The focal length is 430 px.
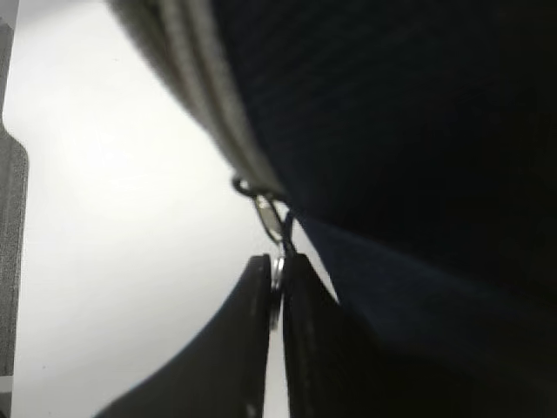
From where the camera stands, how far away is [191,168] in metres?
0.232

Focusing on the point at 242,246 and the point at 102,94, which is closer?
the point at 242,246

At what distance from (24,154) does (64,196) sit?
5.9 centimetres

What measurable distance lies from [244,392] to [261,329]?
0.073 feet

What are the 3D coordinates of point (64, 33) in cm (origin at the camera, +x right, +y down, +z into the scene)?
(-17.6, -13.0, 35.2)

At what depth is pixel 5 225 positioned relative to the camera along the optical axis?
9.65 inches

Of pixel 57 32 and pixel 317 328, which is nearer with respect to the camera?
pixel 317 328

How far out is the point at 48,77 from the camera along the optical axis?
0.322 m

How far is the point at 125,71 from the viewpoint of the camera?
0.982 feet

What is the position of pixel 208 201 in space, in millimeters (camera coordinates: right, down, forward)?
(-37, 4, 216)

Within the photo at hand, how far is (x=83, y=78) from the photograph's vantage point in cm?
30.8

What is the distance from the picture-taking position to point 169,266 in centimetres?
20.1

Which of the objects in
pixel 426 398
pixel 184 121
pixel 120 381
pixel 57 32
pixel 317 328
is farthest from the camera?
pixel 57 32

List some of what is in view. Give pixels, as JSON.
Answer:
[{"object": "ring", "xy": [276, 277]}]

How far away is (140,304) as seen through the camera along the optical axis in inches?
7.63

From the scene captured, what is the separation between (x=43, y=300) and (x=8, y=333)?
0.021 metres

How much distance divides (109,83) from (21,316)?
16.3 centimetres

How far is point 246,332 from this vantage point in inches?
3.12
